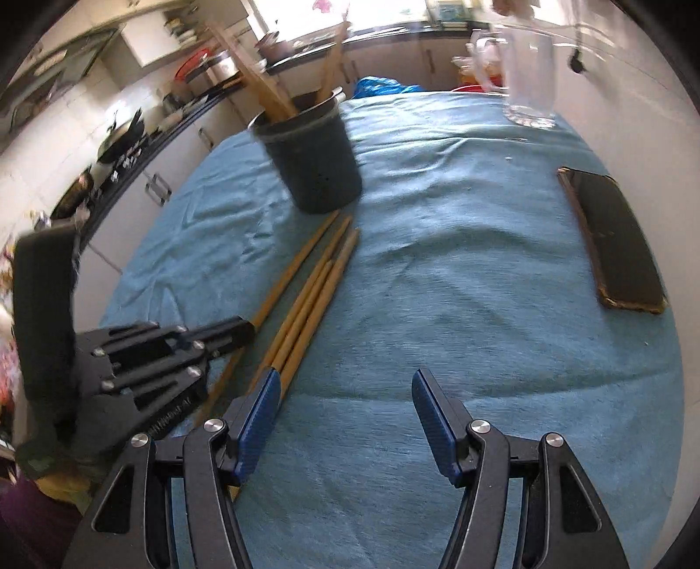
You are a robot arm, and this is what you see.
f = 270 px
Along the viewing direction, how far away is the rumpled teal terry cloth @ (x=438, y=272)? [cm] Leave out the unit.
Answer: 17.8
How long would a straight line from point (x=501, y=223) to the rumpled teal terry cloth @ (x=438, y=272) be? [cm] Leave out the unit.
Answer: 7.3
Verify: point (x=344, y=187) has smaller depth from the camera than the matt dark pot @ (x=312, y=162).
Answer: No.
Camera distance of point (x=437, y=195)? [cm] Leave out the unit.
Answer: 21.5
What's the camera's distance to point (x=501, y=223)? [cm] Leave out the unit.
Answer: 18.1
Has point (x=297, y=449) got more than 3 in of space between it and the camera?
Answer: Yes.
